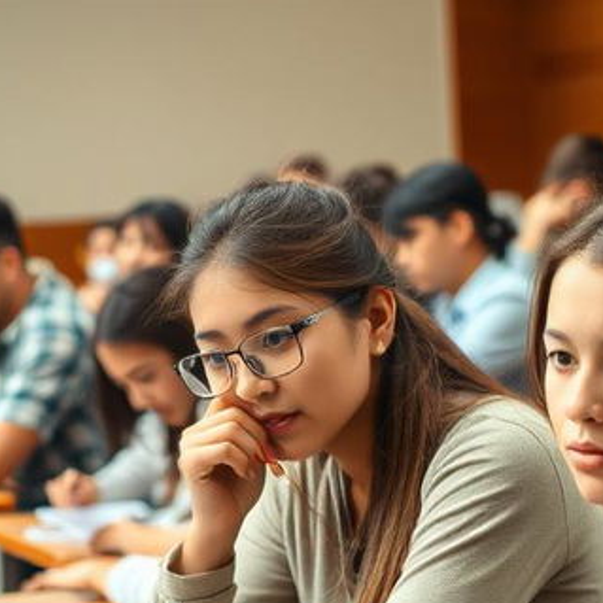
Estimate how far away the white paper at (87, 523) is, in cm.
368.8
